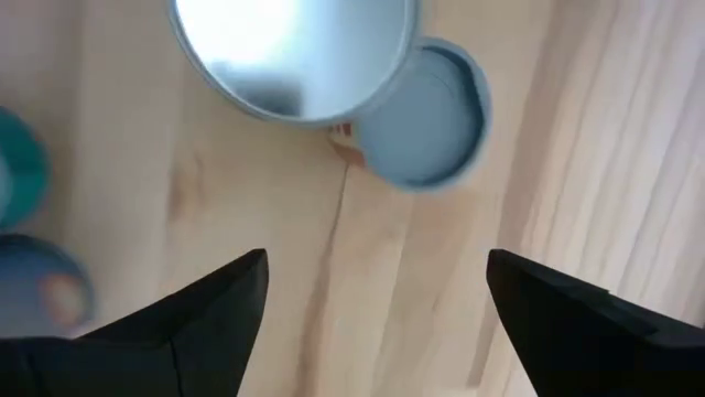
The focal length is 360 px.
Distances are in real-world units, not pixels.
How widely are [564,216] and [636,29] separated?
138mm

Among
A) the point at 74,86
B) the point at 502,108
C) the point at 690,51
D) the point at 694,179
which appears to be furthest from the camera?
the point at 694,179

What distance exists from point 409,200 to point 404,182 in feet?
0.209

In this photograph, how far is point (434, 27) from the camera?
20.5 centimetres

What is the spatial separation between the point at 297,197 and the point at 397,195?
61 millimetres

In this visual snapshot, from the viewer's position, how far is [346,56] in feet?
0.339

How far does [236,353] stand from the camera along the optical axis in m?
0.083

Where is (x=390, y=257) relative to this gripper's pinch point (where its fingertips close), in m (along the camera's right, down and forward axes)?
(0.016, 0.018, 0.120)

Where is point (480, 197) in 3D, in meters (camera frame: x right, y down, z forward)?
(0.088, -0.002, 0.239)

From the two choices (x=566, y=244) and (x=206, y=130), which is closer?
(x=206, y=130)

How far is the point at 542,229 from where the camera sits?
260mm

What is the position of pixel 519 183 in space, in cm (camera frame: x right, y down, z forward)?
(11.7, -1.2, 24.6)

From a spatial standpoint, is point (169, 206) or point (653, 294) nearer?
point (169, 206)

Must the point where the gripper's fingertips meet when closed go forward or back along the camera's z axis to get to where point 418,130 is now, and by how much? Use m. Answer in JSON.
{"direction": "forward", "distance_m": 0.050}

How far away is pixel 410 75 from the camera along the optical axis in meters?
0.152

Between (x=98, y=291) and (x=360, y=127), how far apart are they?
158 mm

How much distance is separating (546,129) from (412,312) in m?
0.155

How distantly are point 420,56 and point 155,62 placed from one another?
0.406ft

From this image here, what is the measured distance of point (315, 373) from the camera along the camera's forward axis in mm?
231

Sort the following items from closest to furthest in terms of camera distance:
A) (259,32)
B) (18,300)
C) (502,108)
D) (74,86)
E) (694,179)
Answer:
(259,32) → (18,300) → (74,86) → (502,108) → (694,179)

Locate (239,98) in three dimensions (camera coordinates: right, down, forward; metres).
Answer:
(-0.030, -0.028, 0.099)

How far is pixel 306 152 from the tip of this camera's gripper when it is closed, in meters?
0.106

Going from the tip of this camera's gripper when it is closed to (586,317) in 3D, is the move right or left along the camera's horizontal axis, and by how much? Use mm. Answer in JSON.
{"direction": "right", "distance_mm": 35}

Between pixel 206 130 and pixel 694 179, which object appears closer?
pixel 206 130

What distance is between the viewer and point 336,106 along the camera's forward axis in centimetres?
10.7

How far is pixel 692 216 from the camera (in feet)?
1.004

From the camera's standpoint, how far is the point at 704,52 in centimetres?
26.9
